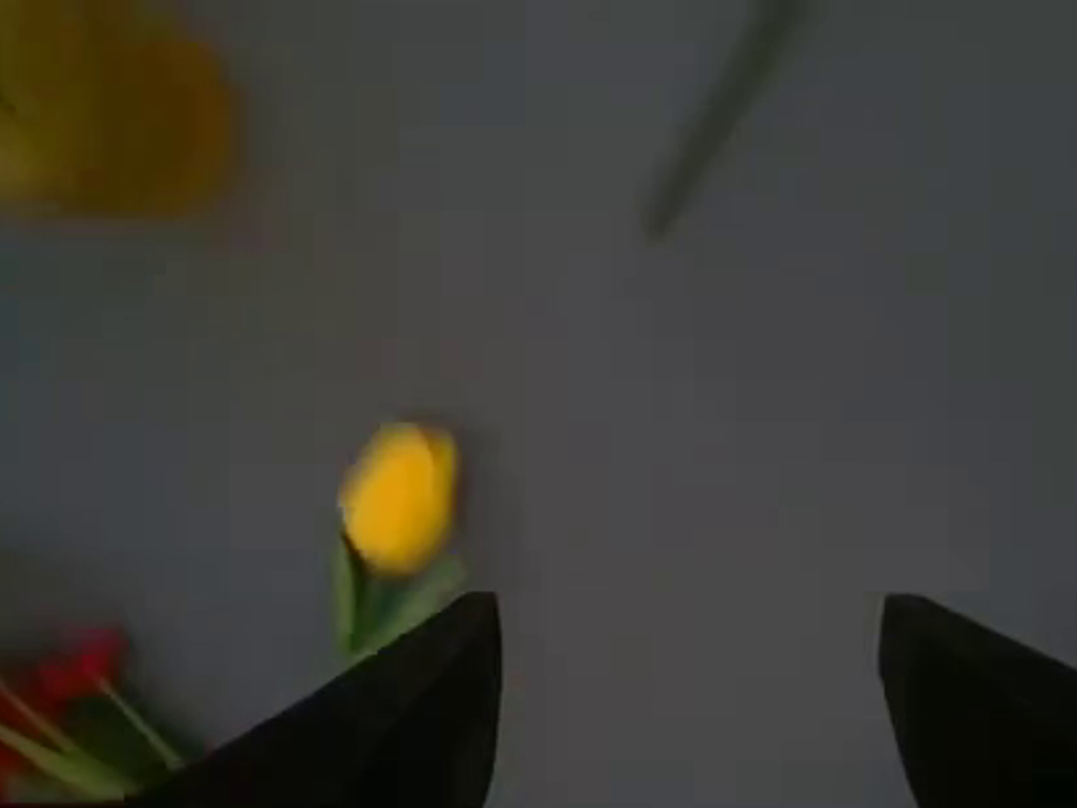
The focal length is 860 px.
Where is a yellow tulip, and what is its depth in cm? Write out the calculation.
Location: (402, 484)
Edges: (391, 574), (403, 426)
Size in the image = √((403 − 391)² + (574 − 426)²) = 148 px
Physical size ≈ 4.7 cm
Distance from the camera = focal length × physical size / size in the image = 860 × 4.7 / 148 = 27.3 cm
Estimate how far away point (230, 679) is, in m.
0.327
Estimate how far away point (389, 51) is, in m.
0.266
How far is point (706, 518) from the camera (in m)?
0.286
